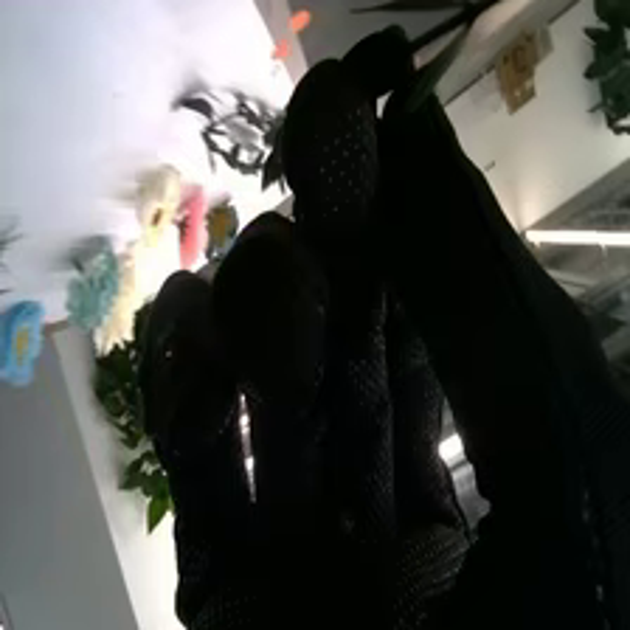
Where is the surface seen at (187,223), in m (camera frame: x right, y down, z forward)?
(-0.125, -0.048, 0.303)

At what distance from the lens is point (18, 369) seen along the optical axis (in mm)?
262

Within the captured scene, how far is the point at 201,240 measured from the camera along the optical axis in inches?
12.24

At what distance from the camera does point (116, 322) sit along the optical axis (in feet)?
1.04

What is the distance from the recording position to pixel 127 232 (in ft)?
0.89

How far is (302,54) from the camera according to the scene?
0.23 meters

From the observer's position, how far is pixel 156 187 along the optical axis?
0.760 feet

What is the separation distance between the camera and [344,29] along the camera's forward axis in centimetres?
23.8

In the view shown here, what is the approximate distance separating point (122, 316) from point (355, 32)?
0.27 metres

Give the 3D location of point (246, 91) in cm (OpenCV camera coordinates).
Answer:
(-5.0, -8.5, 21.8)

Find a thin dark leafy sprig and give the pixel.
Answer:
[440, 63]

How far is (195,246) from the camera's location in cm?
30.8
